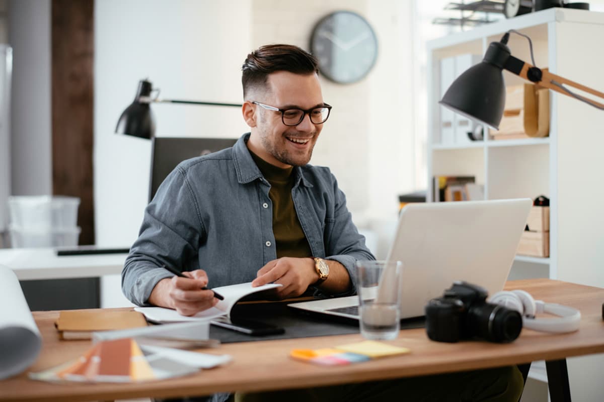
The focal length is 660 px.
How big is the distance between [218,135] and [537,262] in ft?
6.53

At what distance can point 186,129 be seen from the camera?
3764 millimetres

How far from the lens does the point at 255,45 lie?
467 cm

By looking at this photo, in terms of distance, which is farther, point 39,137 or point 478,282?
point 39,137

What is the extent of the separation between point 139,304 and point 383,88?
406 centimetres

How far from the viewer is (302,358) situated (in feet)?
3.08

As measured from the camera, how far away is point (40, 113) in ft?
16.4

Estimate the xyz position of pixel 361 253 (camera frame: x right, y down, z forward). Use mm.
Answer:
(159, 139, 1753)

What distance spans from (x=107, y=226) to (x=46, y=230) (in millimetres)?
431

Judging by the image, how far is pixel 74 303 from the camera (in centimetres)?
265

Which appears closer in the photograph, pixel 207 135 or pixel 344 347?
pixel 344 347

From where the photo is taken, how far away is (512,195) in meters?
2.62

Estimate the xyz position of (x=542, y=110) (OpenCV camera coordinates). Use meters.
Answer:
(0.85, -0.32, 2.32)

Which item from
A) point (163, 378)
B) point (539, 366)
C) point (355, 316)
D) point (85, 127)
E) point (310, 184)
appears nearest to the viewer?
point (163, 378)

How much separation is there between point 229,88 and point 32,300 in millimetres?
1724

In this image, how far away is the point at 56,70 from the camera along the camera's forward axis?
4.68 meters

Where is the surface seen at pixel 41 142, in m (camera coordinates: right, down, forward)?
(-1.99, -0.45, 5.02)

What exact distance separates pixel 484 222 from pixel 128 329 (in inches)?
25.5

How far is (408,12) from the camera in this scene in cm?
534

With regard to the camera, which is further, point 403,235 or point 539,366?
point 539,366

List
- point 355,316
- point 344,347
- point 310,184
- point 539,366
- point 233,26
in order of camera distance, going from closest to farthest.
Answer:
point 344,347 < point 355,316 < point 310,184 < point 539,366 < point 233,26

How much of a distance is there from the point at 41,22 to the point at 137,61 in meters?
1.65

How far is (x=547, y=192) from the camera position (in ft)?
8.52
